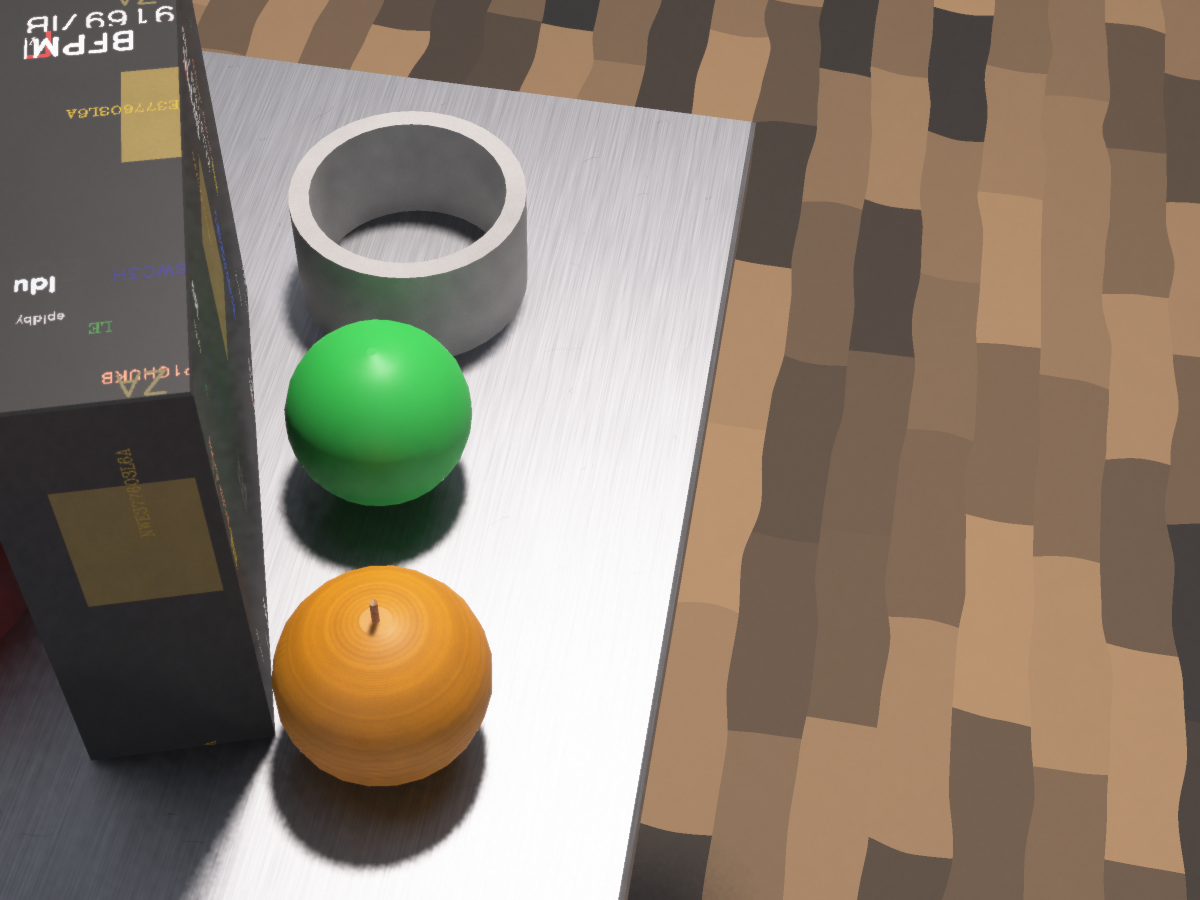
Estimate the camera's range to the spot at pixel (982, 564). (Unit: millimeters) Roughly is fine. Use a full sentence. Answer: The camera is separated from the spot at pixel (982, 564) by 1405 mm.
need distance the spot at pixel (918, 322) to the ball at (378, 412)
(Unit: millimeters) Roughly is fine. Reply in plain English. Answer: Straight-line distance, the spot at pixel (918, 322) to the ball at (378, 412): 999 mm.
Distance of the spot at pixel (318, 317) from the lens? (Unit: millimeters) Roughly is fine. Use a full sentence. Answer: The scene depth at the spot at pixel (318, 317) is 721 mm.
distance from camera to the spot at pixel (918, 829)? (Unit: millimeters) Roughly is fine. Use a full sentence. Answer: In this image, the depth of the spot at pixel (918, 829) is roughly 1267 mm.
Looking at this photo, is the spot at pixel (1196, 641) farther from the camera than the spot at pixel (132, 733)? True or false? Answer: true
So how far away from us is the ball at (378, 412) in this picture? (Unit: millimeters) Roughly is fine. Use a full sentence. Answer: The ball at (378, 412) has a depth from the camera of 624 mm.
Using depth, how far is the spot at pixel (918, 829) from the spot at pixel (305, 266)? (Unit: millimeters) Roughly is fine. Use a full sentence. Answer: A straight line from the spot at pixel (918, 829) to the spot at pixel (305, 266) would be 734 mm long.
